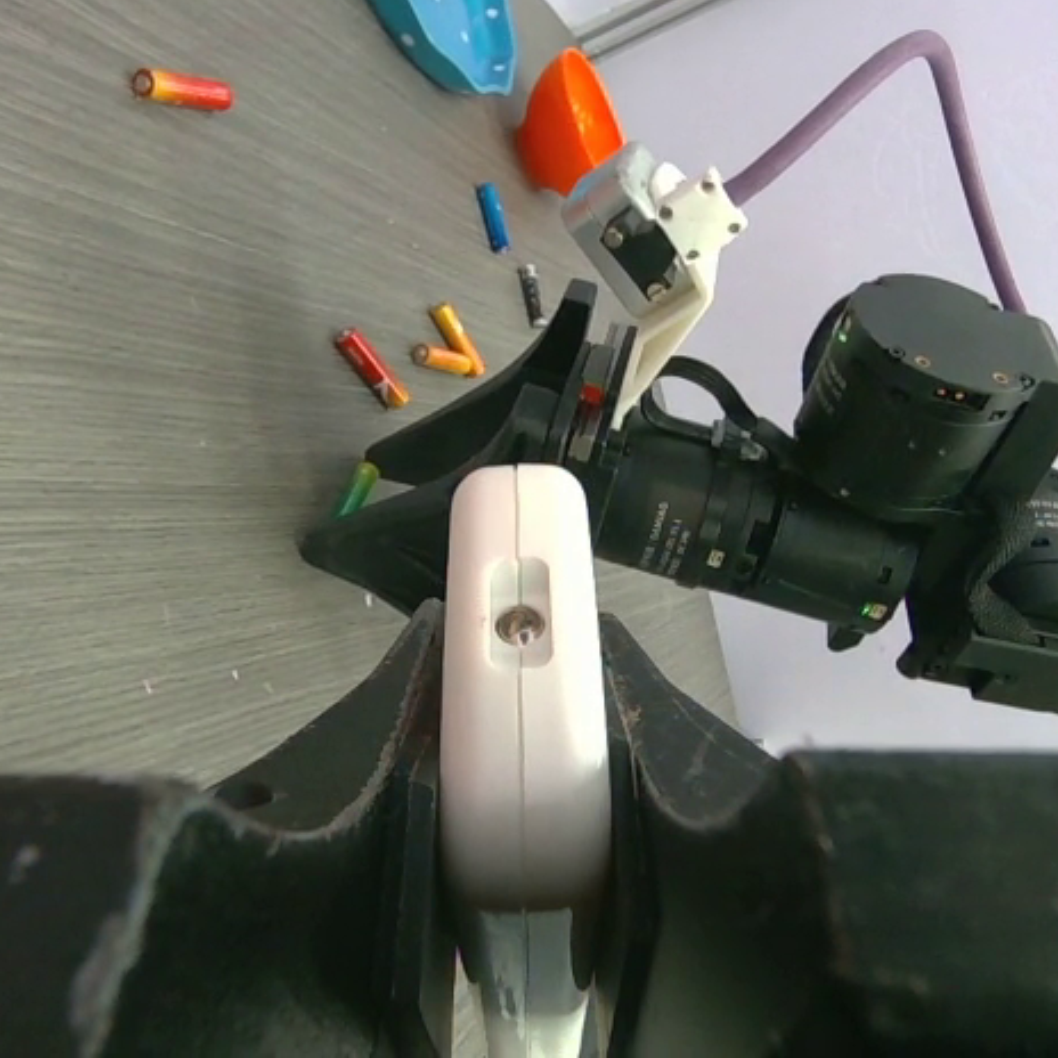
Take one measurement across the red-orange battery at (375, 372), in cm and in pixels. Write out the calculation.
Real span ≈ 4.3 cm
Edge pixels: (341, 330), (401, 405)
Span in pixels = sqrt((401 - 341)^2 + (405 - 330)^2) = 96 px
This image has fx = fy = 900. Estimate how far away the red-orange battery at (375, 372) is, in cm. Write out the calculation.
Depth = focal length * real span / span in pixels = 900 * 4.3 / 96 = 40.3 cm
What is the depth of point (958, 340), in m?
0.247
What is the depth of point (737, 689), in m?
0.859
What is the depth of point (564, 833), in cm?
8.4
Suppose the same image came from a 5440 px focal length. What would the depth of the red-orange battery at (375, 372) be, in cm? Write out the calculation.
Depth = focal length * real span / span in pixels = 5440 * 4.3 / 96 = 243.7 cm
